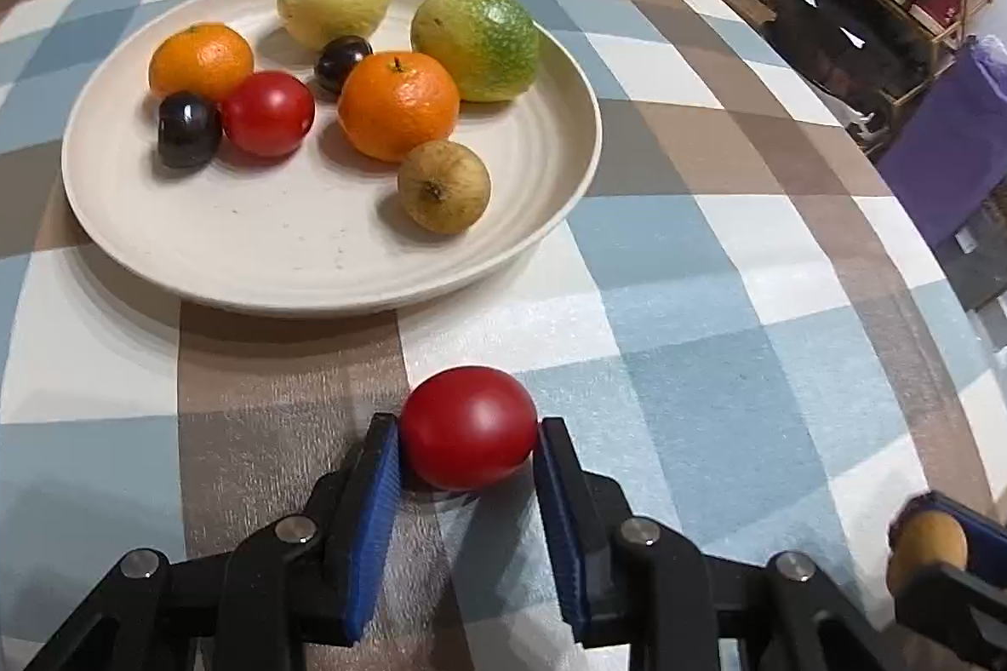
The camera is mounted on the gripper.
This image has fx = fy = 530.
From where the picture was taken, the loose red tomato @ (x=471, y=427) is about 11.1 cm away.
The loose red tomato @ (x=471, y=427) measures 3.2 cm across.
